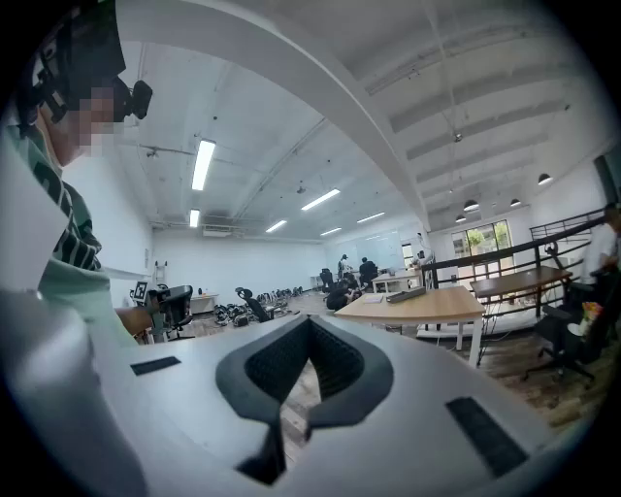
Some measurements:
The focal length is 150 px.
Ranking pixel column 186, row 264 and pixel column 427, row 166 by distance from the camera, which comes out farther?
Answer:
pixel column 186, row 264
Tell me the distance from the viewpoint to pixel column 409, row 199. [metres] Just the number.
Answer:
2.36
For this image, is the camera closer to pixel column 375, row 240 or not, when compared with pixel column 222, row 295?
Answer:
No
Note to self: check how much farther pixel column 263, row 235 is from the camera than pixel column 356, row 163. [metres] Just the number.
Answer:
2.59
